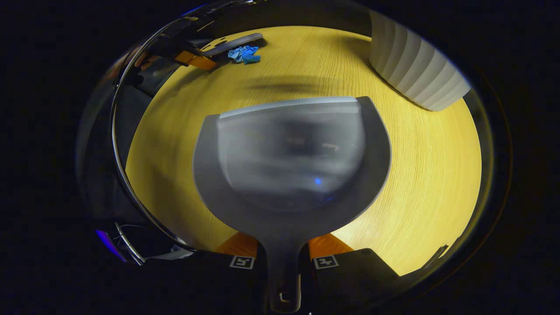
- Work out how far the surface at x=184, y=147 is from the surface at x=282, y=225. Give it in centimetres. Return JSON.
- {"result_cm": 20.7}
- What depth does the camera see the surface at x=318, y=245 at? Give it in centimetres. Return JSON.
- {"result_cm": 8.5}
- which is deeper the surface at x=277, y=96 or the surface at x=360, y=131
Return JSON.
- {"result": "surface at x=277, y=96"}
